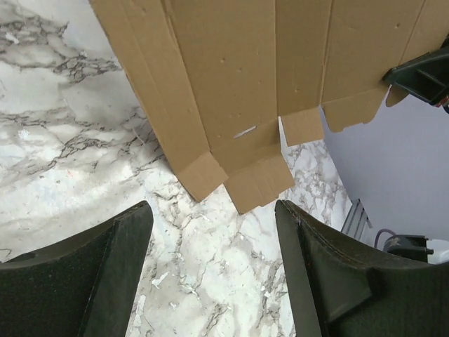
> how much further forward from fingertips to the cardboard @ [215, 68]
Tell me briefly.
12.9 centimetres ahead.
